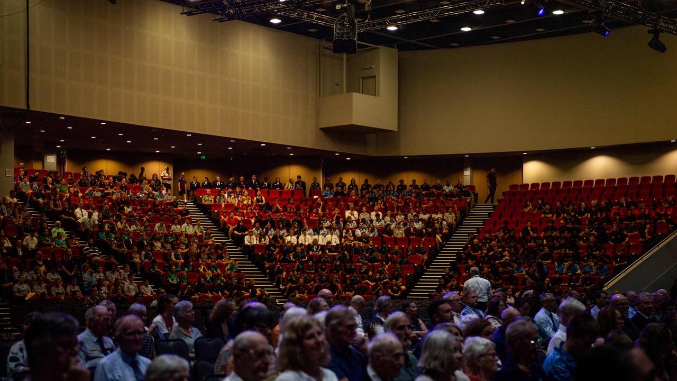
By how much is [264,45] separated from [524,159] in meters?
10.2

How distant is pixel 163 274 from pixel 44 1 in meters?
7.75

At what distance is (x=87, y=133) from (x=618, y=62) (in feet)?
55.6

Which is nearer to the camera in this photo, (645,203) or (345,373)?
(345,373)

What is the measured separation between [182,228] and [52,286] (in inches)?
230

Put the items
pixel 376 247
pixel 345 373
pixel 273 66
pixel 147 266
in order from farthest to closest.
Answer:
pixel 273 66, pixel 376 247, pixel 147 266, pixel 345 373

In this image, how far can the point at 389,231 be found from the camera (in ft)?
66.8

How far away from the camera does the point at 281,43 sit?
76.6 feet

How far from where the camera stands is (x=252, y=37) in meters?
22.5

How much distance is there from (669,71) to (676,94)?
75 centimetres

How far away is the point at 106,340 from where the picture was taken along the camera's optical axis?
5520 mm

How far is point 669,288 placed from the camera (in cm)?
1579

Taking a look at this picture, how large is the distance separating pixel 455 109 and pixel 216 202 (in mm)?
9162

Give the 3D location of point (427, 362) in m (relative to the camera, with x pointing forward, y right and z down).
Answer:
(3.59, 0.47, 0.90)

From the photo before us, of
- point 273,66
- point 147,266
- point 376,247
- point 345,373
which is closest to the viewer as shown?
point 345,373

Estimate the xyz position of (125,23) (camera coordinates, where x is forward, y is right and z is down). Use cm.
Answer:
(1927, -600, -471)

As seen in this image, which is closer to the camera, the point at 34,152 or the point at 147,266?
the point at 147,266

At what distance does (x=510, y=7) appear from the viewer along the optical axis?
2022 cm

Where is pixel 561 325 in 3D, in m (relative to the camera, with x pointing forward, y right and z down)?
(5.48, 1.79, 1.08)

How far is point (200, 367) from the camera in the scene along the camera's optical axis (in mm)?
4875

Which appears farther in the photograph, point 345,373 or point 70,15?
point 70,15

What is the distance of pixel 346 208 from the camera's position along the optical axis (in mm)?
22844

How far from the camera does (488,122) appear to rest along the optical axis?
2423 centimetres
